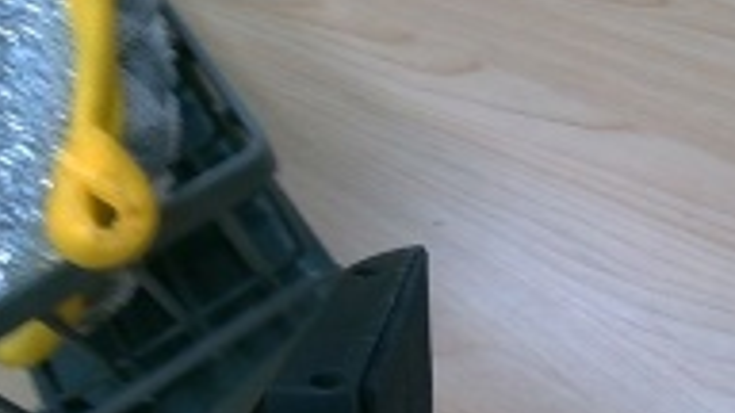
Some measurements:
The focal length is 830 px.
Give me the depth of the point at <484, 116>. Roughly is fine.
=> 300mm
Please report the distance between the lens and the point at <614, 173>. Roughly is fine.
=> 271mm
Estimate the camera's range to the point at <323, 21>. Roughly is fine.
=> 351mm
At what distance from the camera does the point at <438, 5> appear? Roughly is fine.
=> 339mm
Does the point at <717, 288> fall at a range of less than 100mm from the camera? True or false?
=> false
